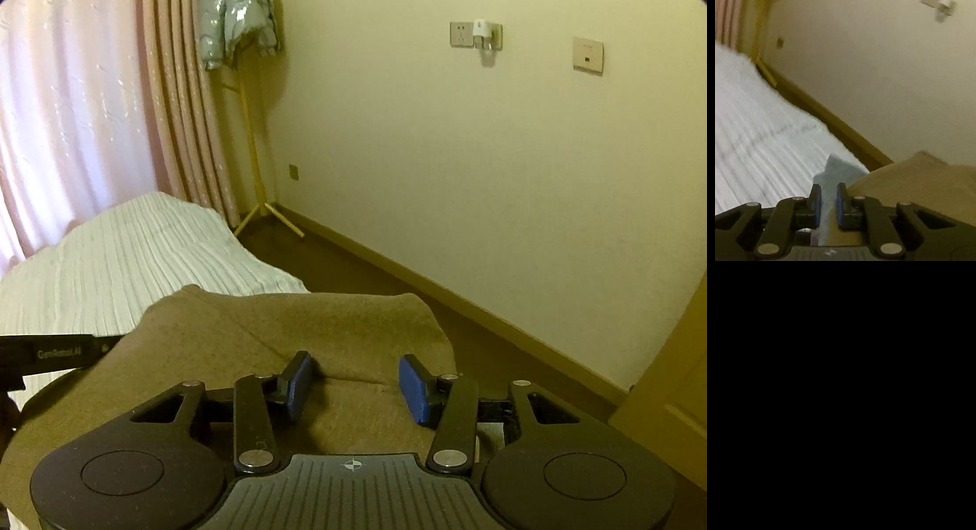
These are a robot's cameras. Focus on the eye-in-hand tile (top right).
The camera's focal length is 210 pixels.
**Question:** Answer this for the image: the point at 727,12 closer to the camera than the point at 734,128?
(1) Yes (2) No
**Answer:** 2

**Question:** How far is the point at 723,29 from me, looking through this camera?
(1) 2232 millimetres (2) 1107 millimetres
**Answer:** 2

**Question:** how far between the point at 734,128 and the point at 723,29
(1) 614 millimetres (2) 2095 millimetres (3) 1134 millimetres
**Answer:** 3

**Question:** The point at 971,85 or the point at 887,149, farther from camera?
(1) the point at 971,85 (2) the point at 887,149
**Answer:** 2

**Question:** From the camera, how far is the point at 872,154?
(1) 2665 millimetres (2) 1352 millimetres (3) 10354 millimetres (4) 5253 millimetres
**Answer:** 2

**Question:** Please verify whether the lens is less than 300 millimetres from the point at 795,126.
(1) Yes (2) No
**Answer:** 2

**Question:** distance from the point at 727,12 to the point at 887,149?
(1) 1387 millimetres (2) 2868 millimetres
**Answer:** 1

